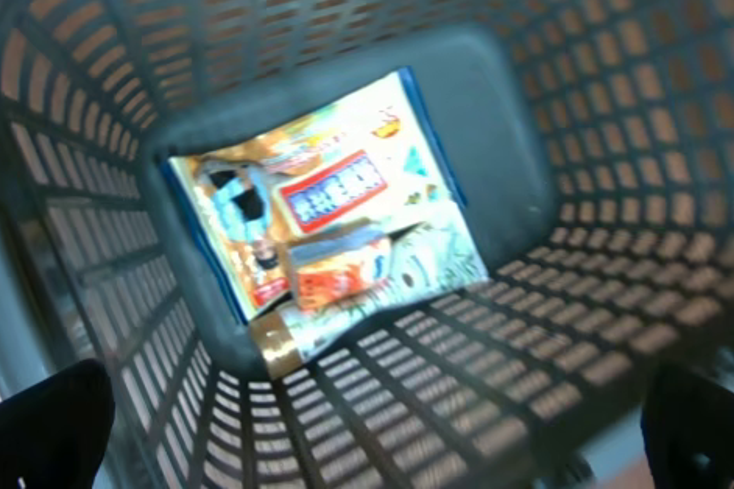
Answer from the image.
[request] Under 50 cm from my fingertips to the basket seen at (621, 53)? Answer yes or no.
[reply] Yes.
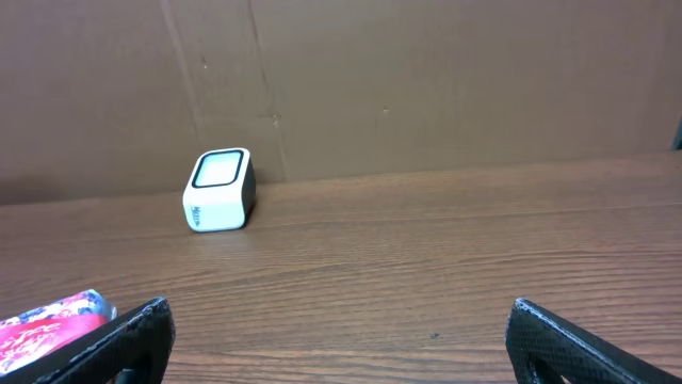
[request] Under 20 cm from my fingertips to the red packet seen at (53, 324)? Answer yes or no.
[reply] No.
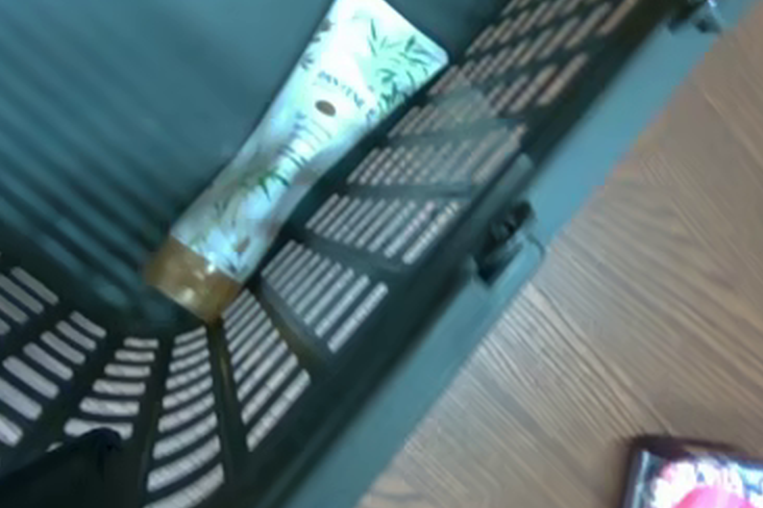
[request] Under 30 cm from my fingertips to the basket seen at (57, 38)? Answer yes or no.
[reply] No.
